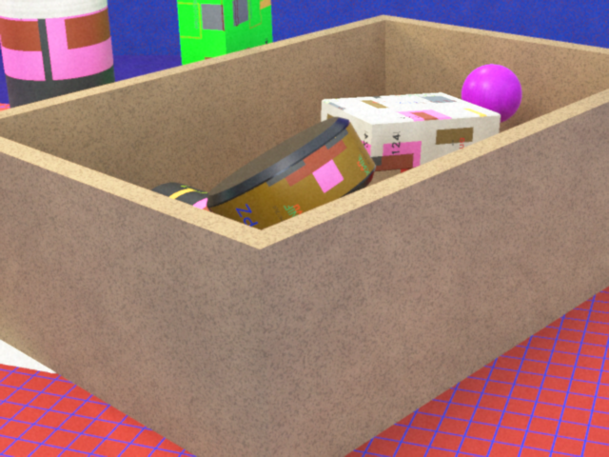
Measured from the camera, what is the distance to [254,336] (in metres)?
0.436

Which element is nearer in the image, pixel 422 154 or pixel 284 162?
pixel 284 162

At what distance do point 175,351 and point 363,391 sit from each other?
8.8 centimetres

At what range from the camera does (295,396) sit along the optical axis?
45.6 cm

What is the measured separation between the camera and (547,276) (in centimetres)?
59.0

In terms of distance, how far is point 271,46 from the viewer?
0.746 m

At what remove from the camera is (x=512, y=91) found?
0.695 metres

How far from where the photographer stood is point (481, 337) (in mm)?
555

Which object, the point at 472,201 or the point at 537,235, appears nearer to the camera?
the point at 472,201

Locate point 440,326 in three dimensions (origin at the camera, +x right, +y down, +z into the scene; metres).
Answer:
(0.067, 0.048, 0.524)

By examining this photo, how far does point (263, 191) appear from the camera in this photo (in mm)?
504

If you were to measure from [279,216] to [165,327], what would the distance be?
7.6 centimetres

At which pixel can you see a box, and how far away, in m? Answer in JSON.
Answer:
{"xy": [413, 126], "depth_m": 0.599}

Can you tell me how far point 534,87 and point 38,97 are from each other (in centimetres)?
34.3

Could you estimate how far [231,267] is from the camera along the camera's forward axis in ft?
1.421

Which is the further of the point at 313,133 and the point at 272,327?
the point at 313,133

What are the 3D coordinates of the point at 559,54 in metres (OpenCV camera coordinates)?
(0.173, -0.117, 0.718)

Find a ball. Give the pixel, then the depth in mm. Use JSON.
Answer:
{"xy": [493, 90], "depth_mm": 692}

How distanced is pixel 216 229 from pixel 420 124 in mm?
202
